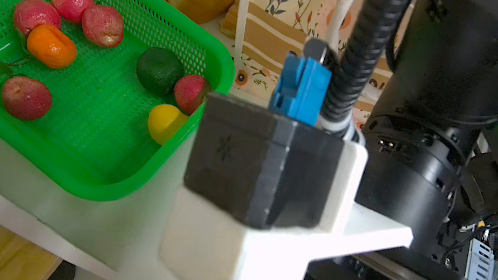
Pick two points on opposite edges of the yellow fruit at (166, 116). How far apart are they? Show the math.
Actual span ≈ 5.0 cm
Edge pixels: (150, 134), (176, 107)
Span in pixels = sqrt((176 - 150)^2 + (134 - 107)^2) = 37 px
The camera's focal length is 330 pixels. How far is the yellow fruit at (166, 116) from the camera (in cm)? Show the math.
Depth = focal length * actual span / span in pixels = 330 * 5.0 / 37 = 44.6 cm
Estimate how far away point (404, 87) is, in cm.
15.6
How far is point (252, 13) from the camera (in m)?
0.421
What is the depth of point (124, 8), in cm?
52.9
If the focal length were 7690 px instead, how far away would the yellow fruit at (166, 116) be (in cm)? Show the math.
Depth = focal length * actual span / span in pixels = 7690 * 5.0 / 37 = 1039.2 cm
